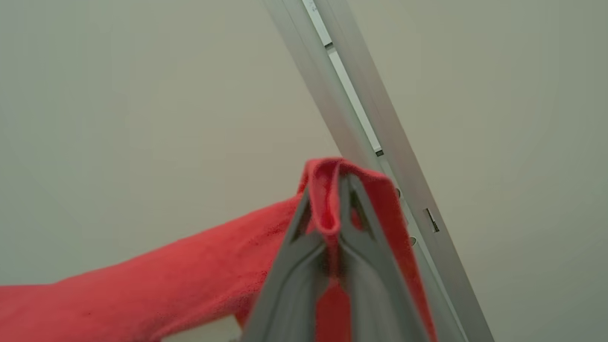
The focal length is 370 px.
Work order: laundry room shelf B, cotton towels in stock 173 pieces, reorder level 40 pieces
### Point 238,167 and point 422,54: which one is nearer to the camera?
Point 422,54

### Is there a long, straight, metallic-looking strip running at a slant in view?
Yes, there is

### Tell me the distance between the camera and the rail @ 327,54. (Unit: cm) Round it. Don't use digits.
Forty-three centimetres

### In this picture, how far from the camera is point 287,42 in cm? Round it. Don't use digits.
Forty-three centimetres

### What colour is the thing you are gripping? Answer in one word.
Red

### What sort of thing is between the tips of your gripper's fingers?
A piece of cloth

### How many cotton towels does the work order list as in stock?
173 pieces

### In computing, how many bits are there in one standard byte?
Eight bits

